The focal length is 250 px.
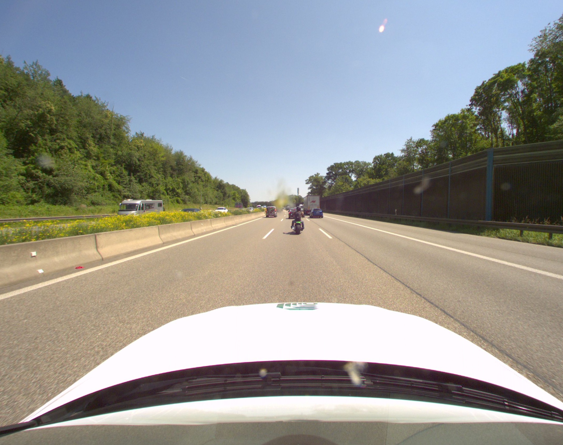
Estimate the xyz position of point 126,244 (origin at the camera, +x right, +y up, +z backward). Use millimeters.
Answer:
(-5479, -751, -9341)

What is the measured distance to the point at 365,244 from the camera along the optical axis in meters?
10.1

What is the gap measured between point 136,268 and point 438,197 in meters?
21.0

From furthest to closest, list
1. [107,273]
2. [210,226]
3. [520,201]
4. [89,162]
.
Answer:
[89,162] > [210,226] > [520,201] > [107,273]

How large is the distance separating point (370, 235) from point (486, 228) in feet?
22.6

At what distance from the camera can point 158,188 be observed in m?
63.5

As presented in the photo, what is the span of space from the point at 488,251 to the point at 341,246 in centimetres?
481

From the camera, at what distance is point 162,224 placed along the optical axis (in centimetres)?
1261

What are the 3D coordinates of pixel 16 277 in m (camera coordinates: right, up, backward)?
(-5.58, -1.12, -5.71)

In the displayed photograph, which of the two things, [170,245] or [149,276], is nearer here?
[149,276]

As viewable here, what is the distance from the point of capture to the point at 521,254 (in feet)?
24.4

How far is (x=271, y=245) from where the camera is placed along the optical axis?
10261 millimetres

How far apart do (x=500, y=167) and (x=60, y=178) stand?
47.1 metres

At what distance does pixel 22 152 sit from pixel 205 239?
1929 inches

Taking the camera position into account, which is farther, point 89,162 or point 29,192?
point 89,162

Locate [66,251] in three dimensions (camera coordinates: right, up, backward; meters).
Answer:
(-5.63, -0.73, -6.99)

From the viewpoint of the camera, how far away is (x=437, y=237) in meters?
11.9

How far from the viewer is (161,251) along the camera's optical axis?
9.45 meters

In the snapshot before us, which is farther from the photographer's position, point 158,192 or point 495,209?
point 158,192

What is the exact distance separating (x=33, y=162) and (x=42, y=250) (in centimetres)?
4060

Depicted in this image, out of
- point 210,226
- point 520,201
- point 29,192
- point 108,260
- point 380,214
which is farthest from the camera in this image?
point 29,192

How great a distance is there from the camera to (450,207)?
1804 cm

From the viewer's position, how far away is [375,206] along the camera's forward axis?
115 feet
